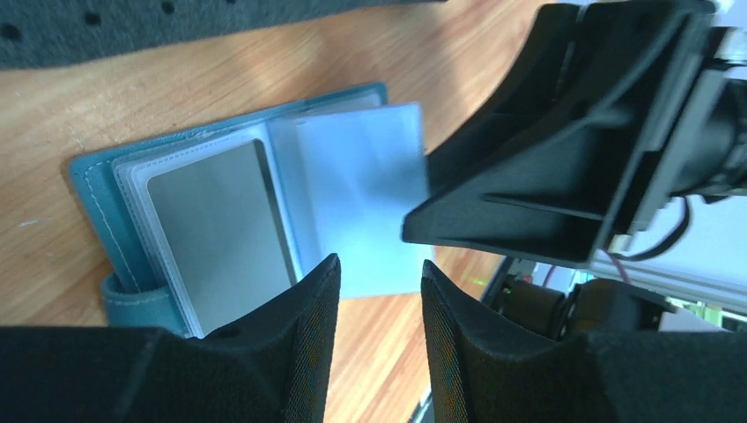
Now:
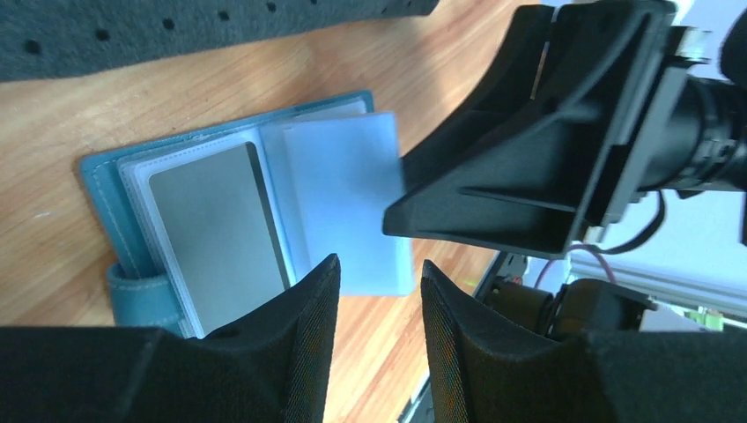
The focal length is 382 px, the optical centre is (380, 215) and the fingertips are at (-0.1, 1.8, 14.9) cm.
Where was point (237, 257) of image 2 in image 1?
[243, 266]
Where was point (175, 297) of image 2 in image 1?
[178, 312]
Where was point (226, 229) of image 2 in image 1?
[232, 236]
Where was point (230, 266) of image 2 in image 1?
[236, 276]
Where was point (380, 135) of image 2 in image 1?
[401, 130]
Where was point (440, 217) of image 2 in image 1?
[460, 224]
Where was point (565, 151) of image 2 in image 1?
[592, 156]
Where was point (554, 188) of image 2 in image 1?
[579, 194]
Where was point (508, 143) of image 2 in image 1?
[534, 149]
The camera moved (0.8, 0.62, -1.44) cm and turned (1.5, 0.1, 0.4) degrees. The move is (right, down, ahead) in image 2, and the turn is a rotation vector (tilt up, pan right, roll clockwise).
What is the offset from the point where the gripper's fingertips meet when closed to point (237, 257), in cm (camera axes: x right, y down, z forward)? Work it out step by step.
Match in image 1: (243, 266)
Lens distortion: small
Corrected for the turn = (243, 266) rotated by (-1.5, -0.1, -0.4) degrees = (242, 277)
Shift in y = 277 - 257 = 20 px
Pixels from centre = 277 - 215 = 62 px
Depth = (focal length * move down - pixels from centre * move ahead) / shift = (382 * 0.62 - 62 * (-1.44)) / 20 = (236.84 - (-89.28)) / 20 = 326.12 / 20 = 16.3 cm
Right of the camera = (x - centre x) * depth / focal length = (237 - 380) * 16.3 / 382 = -6.1 cm
Down from the camera = (y - centre y) * depth / focal length = (257 - 215) * 16.3 / 382 = 1.8 cm
From the fingertips = (right, down, depth) - fingertips = (-6.1, 1.8, 16.3) - (-0.1, 1.8, 14.9) = (-6.0, 0.0, 1.4) cm
Is that point where the fingertips would close? no
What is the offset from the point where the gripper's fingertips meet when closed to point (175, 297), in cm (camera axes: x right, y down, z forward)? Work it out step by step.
Match in image 1: (178, 312)
Lens distortion: small
Corrected for the turn = (178, 312) rotated by (-1.5, -0.1, -0.4) degrees = (176, 324)
Shift in y = 324 - 297 = 27 px
Pixels from centre = 324 - 215 = 109 px
Depth = (focal length * move down - pixels from centre * move ahead) / shift = (382 * 0.62 - 109 * (-1.44)) / 27 = (236.84 - (-156.96)) / 27 = 393.8 / 27 = 14.6 cm
Right of the camera = (x - centre x) * depth / focal length = (175 - 380) * 14.6 / 382 = -7.8 cm
Down from the camera = (y - centre y) * depth / focal length = (297 - 215) * 14.6 / 382 = 3.1 cm
From the fingertips = (right, down, depth) - fingertips = (-7.8, 3.1, 14.6) - (-0.1, 1.8, 14.9) = (-7.7, 1.3, -0.3) cm
Is that point where the fingertips would close? no
